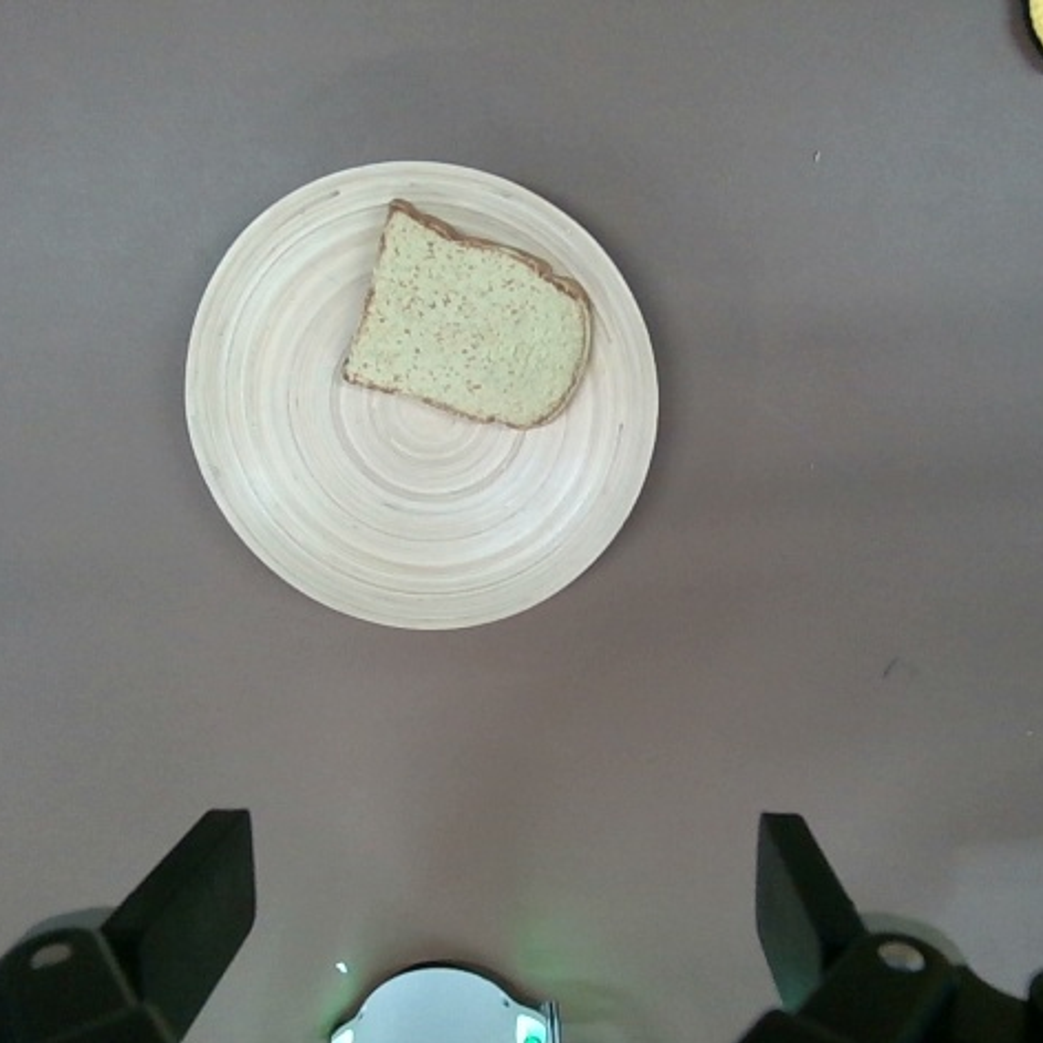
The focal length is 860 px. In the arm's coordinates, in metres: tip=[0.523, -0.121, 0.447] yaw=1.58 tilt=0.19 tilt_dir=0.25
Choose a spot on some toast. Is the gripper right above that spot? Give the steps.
Toast: at (469, 330)
Spot straight below the gripper: (514, 459)
Gap right in the image ≈ -0.026 m
Gap up in the image ≈ 0.087 m
Image right, in the arm's axes = (cos(yaw), sin(yaw)) = (cos(1.58), sin(1.58)) = (-0.009, 1.000)
Image up, in the arm's axes = (-sin(yaw), cos(yaw)) = (-1.000, -0.009)
Move = gap right × image right + gap up × image up = -0.026 × (-0.009, 1.000) + 0.087 × (-1.000, -0.009) = (-0.087, -0.027) m
Target = tip + move = (0.523, -0.121) + (-0.087, -0.027) = (0.436, -0.148) m
Length of the move = √((-0.087)² + (-0.027)²) = 0.091 m
Lined up (within 0.02 m)? 0.091 ≥ 0.02, so no
